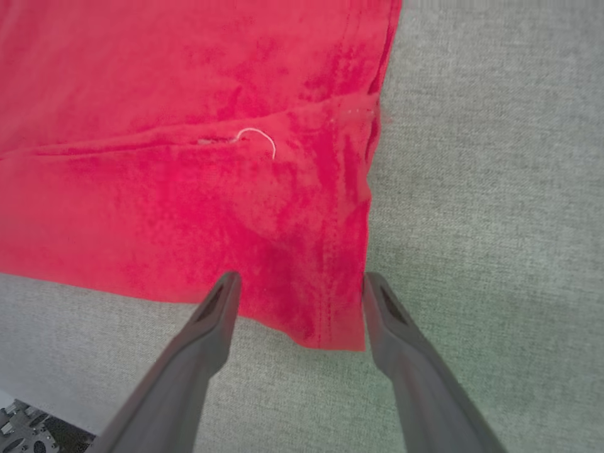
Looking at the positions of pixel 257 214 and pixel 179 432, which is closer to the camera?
pixel 179 432

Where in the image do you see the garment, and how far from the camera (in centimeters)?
(209, 189), 13.9 centimeters

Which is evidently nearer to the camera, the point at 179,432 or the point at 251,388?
the point at 179,432

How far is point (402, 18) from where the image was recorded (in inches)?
5.22

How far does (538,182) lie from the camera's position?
0.116 metres

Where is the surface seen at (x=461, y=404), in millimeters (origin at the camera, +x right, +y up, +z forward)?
(32, -36, 62)

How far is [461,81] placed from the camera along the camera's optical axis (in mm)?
125

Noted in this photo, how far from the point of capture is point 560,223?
11.3cm

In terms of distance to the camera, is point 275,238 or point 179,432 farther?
point 275,238

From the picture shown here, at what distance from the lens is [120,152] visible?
0.150 metres

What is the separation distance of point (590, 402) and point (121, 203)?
0.676 feet

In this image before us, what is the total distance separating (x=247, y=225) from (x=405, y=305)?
0.072m

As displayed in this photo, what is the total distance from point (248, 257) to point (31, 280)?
0.139 m

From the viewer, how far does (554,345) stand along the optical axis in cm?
11.0

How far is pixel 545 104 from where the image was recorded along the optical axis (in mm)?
118

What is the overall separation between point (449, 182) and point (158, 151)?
0.421 feet

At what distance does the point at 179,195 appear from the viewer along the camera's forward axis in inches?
5.60

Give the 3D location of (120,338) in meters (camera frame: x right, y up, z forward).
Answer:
(-0.093, -0.058, 0.158)
